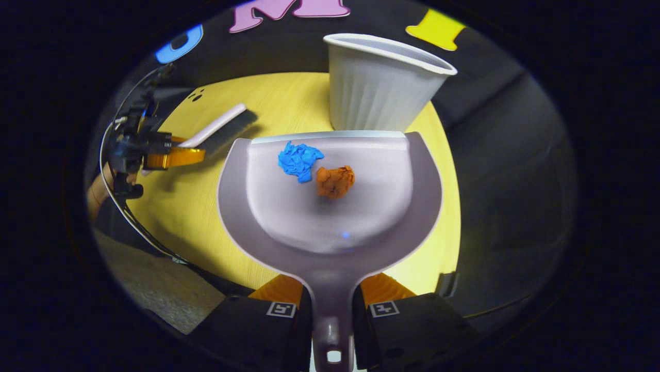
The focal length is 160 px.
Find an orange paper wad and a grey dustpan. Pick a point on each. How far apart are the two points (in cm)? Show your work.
Orange paper wad: pixel (335, 181), depth ≈ 16.5 cm
Grey dustpan: pixel (330, 222), depth ≈ 15.9 cm
Difference across the image ≈ 4.7 cm
Depth difference = 16.5 - 15.9 = 0.6 cm
Total distance = √(difference across the image² + depth difference²) = √(4.7² + 0.6²) = 4.7 cm
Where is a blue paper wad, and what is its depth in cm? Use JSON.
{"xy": [299, 160], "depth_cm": 17.1}
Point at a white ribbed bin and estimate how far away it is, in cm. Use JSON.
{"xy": [381, 82], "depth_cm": 17.5}
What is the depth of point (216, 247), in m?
0.242
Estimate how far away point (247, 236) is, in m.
0.128
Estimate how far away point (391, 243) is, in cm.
13.5
